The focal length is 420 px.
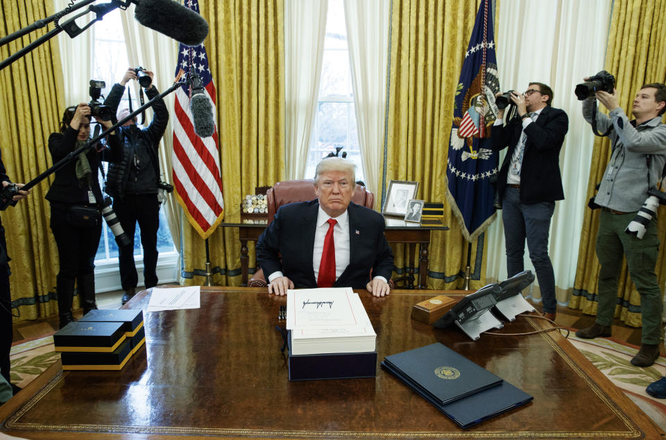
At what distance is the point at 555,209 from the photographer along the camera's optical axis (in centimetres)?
341

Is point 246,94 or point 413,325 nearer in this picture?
point 413,325

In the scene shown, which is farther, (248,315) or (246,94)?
(246,94)

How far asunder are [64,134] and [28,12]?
108 centimetres

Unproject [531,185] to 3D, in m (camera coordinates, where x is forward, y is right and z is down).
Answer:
(2.71, 1.29, -0.22)

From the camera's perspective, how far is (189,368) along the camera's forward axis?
110 cm

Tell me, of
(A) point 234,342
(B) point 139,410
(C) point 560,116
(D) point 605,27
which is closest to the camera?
(B) point 139,410

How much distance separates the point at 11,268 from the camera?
2.93m

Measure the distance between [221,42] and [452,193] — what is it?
217cm

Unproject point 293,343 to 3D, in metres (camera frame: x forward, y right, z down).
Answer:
(1.03, -0.10, 0.31)

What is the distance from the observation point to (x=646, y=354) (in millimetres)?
2451

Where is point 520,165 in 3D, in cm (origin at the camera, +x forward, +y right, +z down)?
(283, 127, -37)

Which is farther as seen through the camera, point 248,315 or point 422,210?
point 422,210

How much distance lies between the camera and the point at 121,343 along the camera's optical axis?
1.12 meters

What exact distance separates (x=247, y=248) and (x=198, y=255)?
72 centimetres

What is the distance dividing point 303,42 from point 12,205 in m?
2.38

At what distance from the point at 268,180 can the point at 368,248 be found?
71.0 inches

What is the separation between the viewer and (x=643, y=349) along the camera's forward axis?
8.09ft

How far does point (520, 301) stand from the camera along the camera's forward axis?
1.50m

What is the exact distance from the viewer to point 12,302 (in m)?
2.95

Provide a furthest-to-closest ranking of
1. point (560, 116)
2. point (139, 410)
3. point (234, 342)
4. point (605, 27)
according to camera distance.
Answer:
1. point (605, 27)
2. point (560, 116)
3. point (234, 342)
4. point (139, 410)

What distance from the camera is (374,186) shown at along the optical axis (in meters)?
3.53

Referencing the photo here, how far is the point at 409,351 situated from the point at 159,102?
273 centimetres
